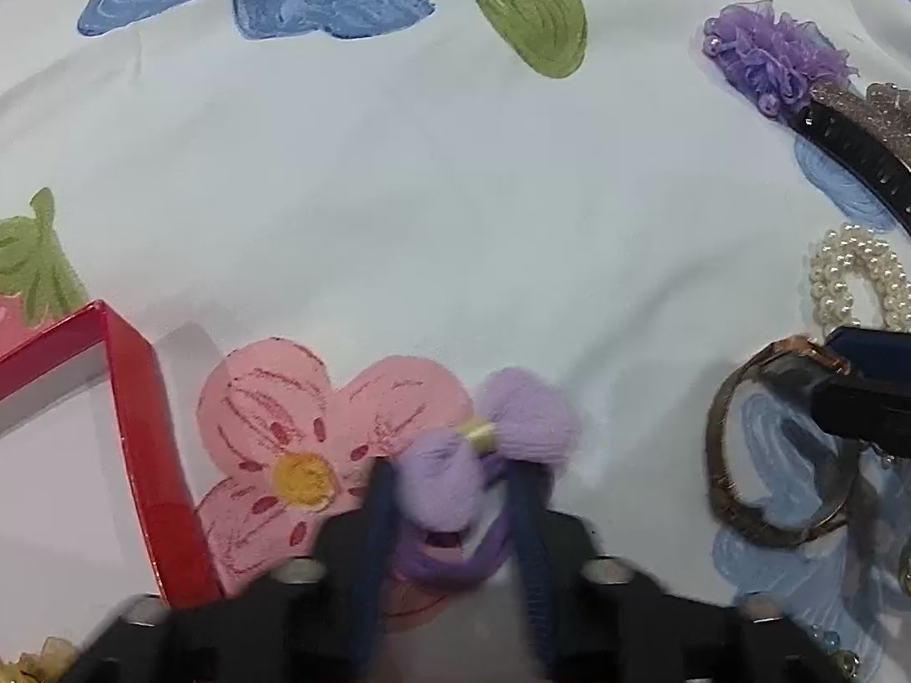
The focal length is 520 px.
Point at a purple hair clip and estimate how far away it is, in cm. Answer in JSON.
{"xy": [523, 421], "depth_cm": 12.3}
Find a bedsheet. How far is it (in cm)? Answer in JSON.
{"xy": [356, 88], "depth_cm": 16.3}
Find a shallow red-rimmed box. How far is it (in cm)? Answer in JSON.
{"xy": [20, 394], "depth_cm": 11.5}
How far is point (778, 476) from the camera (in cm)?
12.6
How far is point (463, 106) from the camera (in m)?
0.164
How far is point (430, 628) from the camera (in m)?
0.110
